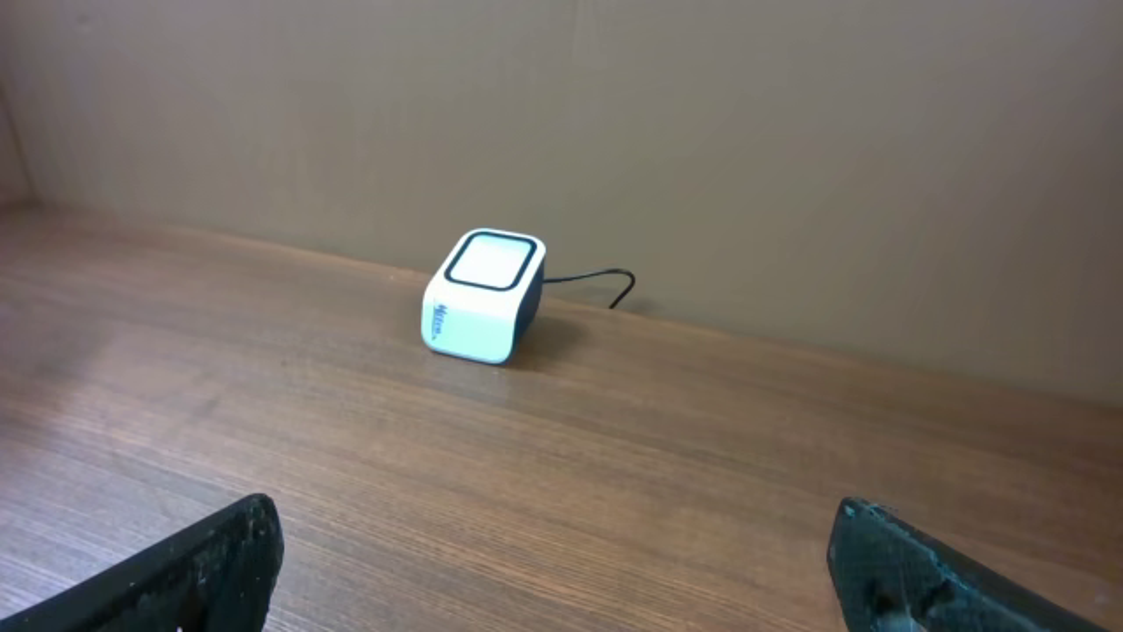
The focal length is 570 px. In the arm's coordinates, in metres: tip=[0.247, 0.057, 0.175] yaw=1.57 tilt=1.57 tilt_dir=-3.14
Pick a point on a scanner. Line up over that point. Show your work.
Scanner: at (483, 294)
Going straight down, the gripper lands: below the picture
Gap right in the picture ≈ -0.057 m
Gap up in the picture ≈ 0.394 m
Picture right, in the arm's axes = (cos(yaw), sin(yaw)) = (cos(1.57), sin(1.57)) = (0.001, 1.000)
Picture up, in the arm's axes = (-sin(yaw), cos(yaw)) = (-1.000, 0.001)
Move = gap right · picture right + gap up · picture up = -0.057 · (0.001, 1.000) + 0.394 · (-1.000, 0.001) = (-0.394, -0.057) m
Goal = tip + move = (0.247, 0.057) + (-0.394, -0.057) = (-0.147, 0.000) m
Distance to move = √((-0.394)² + (-0.057)²) = 0.398 m
Lined up before the move (within 0.02 m)? 0.398 ≥ 0.02, so no
